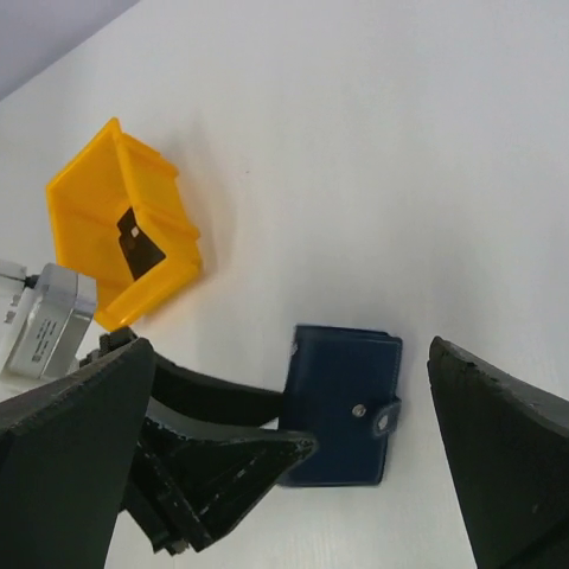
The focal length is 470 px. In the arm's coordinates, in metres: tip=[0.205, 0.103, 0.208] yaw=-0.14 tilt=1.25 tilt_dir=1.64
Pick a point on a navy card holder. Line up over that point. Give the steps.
Navy card holder: at (340, 390)
Where the gripper would land: (449, 396)
Offset right in the image ≈ -0.057 m
Offset up in the image ≈ 0.003 m
Image right, in the arm's axes = (cos(yaw), sin(yaw)) = (cos(-0.14), sin(-0.14)) = (0.990, -0.140)
Image up, in the arm's axes = (-sin(yaw), cos(yaw)) = (0.140, 0.990)
Move = offset right · image right + offset up · image up = -0.057 · (0.990, -0.140) + 0.003 · (0.140, 0.990) = (-0.056, 0.011) m
New position = tip + move = (0.205, 0.103) + (-0.056, 0.011) = (0.149, 0.114) m
Distance to move = √((-0.056)² + 0.011²) = 0.057 m
Lined up before moving (within 0.02 m)? 0.057 ≥ 0.02, so no
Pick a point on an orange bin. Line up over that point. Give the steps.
Orange bin: at (125, 231)
Where the gripper would land: (449, 396)
Offset right in the image ≈ -0.338 m
Offset up in the image ≈ 0.194 m
Image right, in the arm's axes = (cos(yaw), sin(yaw)) = (cos(-0.14), sin(-0.14)) = (0.990, -0.140)
Image up, in the arm's axes = (-sin(yaw), cos(yaw)) = (0.140, 0.990)
Move = offset right · image right + offset up · image up = -0.338 · (0.990, -0.140) + 0.194 · (0.140, 0.990) = (-0.307, 0.239) m
New position = tip + move = (0.205, 0.103) + (-0.307, 0.239) = (-0.102, 0.342) m
Distance to move = √((-0.307)² + 0.239²) = 0.389 m
Lined up before moving (within 0.02 m)? 0.389 ≥ 0.02, so no
